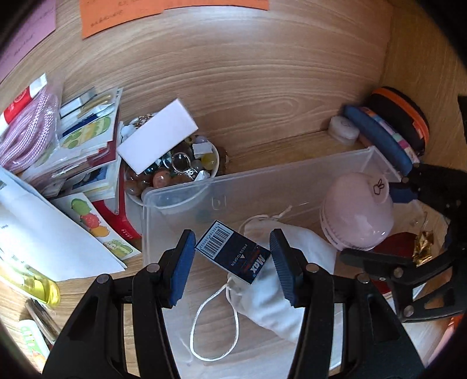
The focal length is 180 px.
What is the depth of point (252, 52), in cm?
16.4
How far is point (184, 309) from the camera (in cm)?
13.7
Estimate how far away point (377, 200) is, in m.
0.090
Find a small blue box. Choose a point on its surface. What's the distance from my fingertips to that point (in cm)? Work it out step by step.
Where the fingertips would meet: at (232, 236), depth ≈ 13.1 cm
Small blue box: at (233, 252), depth ≈ 11.2 cm
Ahead = object depth - fingertip depth = 11.2 - 13.1 = -1.9 cm
Right of the fingertips ≈ 0.1 cm
Down from the fingertips ≈ 0.6 cm
Distance = sqrt(ahead^2 + right^2 + down^2) = sqrt((-1.9)^2 + 0.1^2 + 0.6^2) = 2.0 cm
